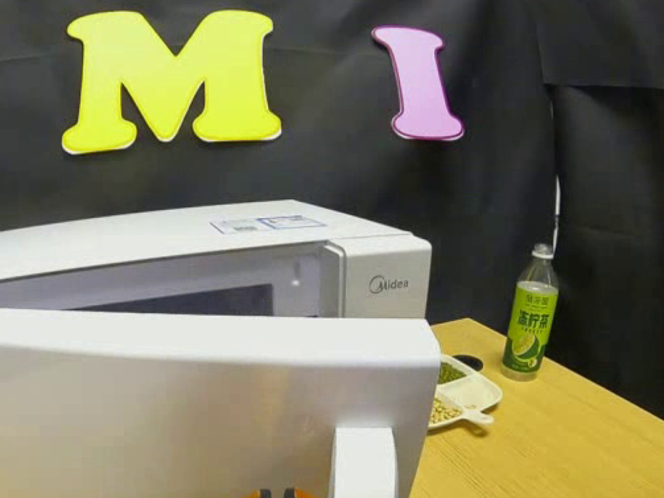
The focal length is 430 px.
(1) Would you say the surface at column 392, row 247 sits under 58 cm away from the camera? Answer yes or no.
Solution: yes
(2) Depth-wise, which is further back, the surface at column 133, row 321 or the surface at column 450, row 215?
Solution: the surface at column 450, row 215
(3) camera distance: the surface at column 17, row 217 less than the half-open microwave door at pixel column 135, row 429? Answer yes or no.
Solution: no
